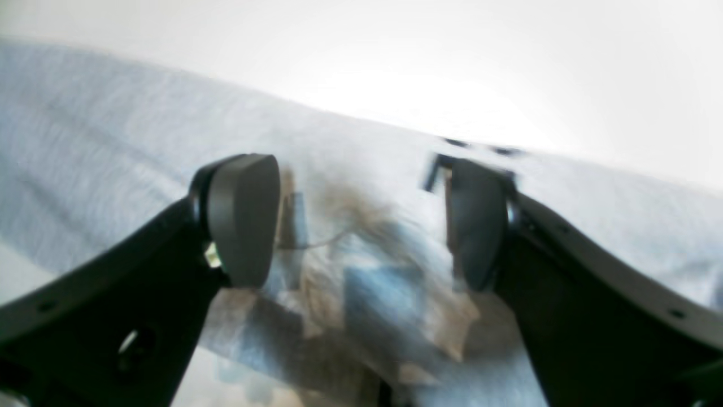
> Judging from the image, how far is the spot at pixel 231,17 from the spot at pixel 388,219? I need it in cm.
Straight line: 15.7 centimeters.
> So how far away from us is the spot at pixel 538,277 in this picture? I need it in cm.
Somewhere near 7.0 centimeters.
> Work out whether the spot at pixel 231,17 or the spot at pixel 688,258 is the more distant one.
I'd go with the spot at pixel 231,17.
